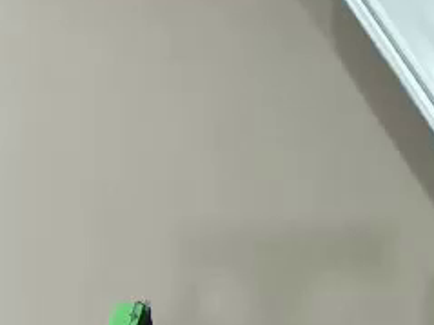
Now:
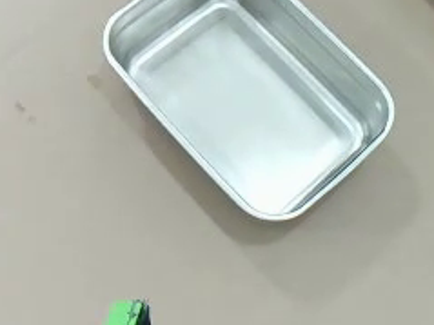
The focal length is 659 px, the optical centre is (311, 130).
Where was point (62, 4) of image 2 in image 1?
out of view
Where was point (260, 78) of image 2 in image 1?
out of view
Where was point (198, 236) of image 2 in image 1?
[404, 224]
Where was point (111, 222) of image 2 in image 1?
[255, 176]
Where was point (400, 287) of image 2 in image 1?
out of view
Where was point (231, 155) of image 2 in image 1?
out of view
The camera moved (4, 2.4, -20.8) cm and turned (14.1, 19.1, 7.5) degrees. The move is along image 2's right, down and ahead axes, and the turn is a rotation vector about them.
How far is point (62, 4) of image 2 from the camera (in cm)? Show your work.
Match in image 1: out of view, so can't triangulate
Depth: about 48.4 cm
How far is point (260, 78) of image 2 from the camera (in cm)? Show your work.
Match in image 1: out of view, so can't triangulate
Depth: about 48.6 cm
